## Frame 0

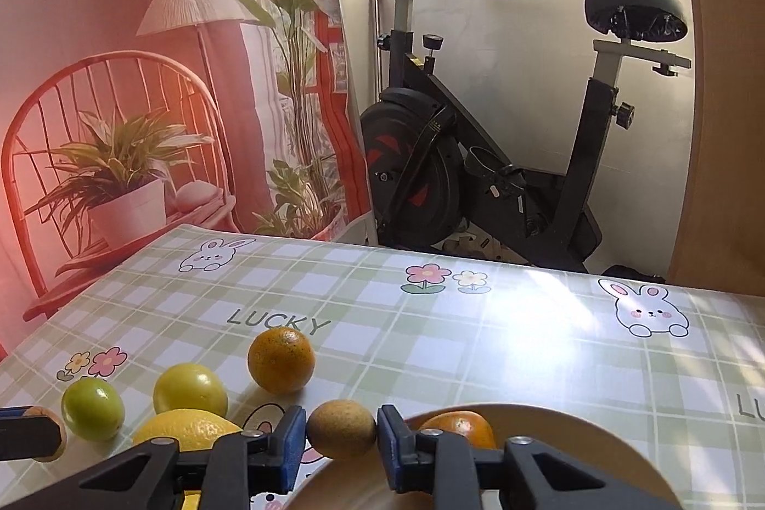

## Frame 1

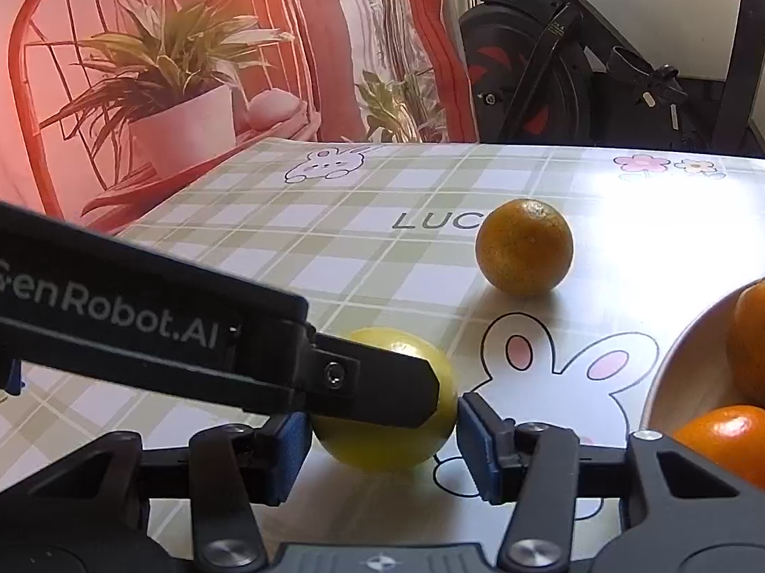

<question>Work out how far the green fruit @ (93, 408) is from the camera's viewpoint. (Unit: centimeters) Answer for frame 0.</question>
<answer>23.3cm.</answer>
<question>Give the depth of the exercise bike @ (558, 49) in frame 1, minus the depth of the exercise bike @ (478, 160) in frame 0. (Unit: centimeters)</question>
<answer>23.7cm.</answer>
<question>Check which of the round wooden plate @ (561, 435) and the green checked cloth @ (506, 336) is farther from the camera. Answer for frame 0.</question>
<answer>The green checked cloth.</answer>
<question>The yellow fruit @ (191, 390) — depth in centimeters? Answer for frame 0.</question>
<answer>22.4cm.</answer>
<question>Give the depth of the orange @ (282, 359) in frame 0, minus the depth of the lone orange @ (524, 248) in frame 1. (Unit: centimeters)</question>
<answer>3.5cm.</answer>
